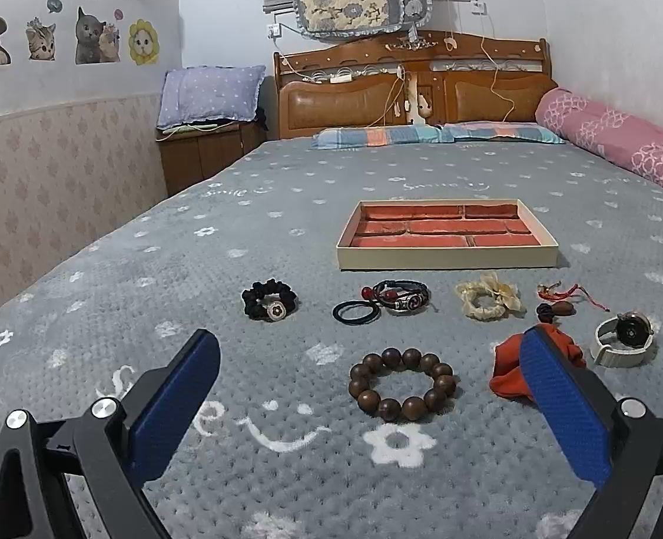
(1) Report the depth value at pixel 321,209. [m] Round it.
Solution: 0.82 m
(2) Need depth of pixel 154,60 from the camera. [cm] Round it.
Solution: 186 cm
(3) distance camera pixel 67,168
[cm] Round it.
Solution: 132 cm
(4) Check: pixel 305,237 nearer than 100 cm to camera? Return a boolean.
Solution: true
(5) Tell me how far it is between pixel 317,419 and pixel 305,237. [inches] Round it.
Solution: 17 in
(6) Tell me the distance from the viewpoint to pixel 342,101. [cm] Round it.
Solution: 200 cm
